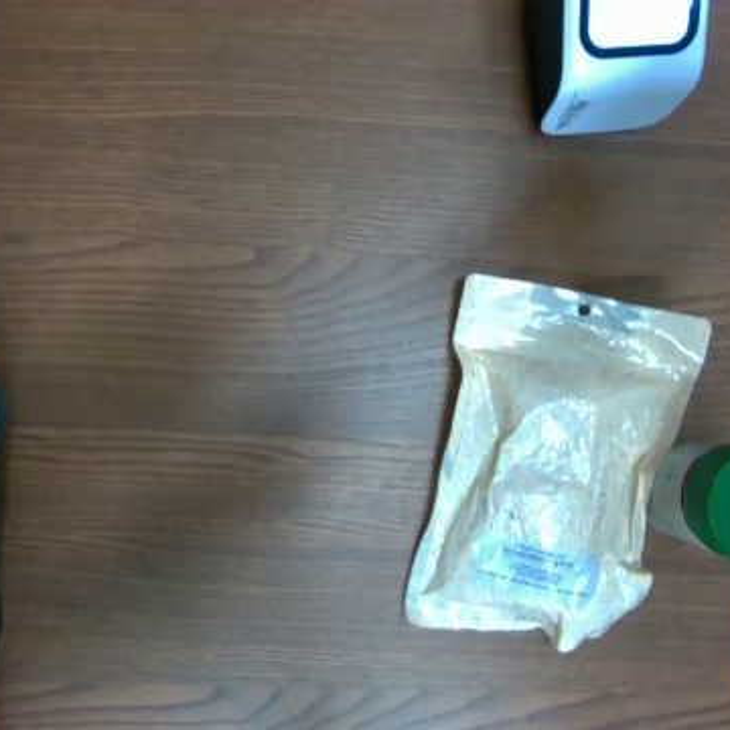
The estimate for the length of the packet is twenty-two centimetres.
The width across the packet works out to thirteen centimetres.
